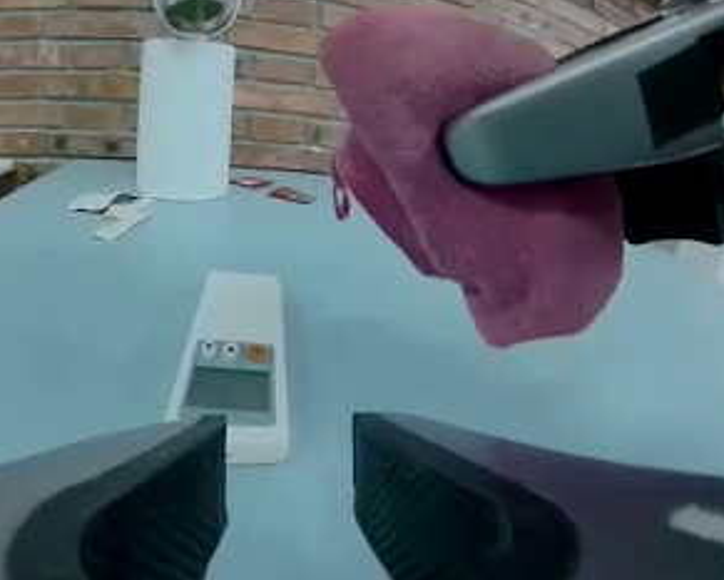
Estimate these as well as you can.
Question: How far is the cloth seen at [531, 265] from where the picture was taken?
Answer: 4.7 inches

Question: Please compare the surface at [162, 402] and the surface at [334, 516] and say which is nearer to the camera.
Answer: The surface at [334, 516]

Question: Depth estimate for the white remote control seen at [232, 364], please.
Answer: 7.3 inches

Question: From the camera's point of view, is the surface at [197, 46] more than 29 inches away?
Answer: No

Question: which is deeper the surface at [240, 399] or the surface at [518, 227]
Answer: The surface at [240, 399]

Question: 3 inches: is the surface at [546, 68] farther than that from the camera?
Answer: Yes

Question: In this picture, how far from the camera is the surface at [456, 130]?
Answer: 4.1 inches

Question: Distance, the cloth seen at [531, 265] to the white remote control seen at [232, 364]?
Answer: 5.7 inches

